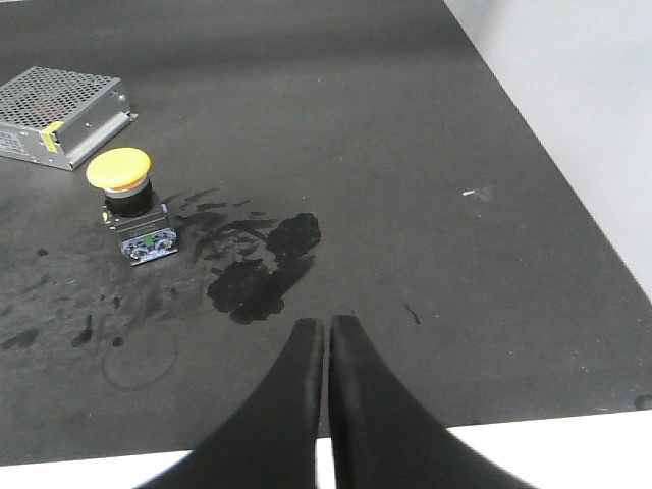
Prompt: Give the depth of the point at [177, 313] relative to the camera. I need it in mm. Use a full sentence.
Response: Seen from the camera, the point at [177, 313] lies at a depth of 325 mm.

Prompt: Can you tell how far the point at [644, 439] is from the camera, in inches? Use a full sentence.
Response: From where the picture was taken, the point at [644, 439] is about 9.2 in away.

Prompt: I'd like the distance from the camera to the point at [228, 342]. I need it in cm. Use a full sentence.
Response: Looking through the camera, the point at [228, 342] is about 30.7 cm away.

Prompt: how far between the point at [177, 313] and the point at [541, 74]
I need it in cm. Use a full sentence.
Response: The actual distance between the point at [177, 313] and the point at [541, 74] is close to 35.3 cm.

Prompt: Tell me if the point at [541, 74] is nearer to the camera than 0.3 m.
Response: no

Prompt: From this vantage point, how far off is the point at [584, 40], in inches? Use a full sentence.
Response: In this image, the depth of the point at [584, 40] is roughly 14.5 in.

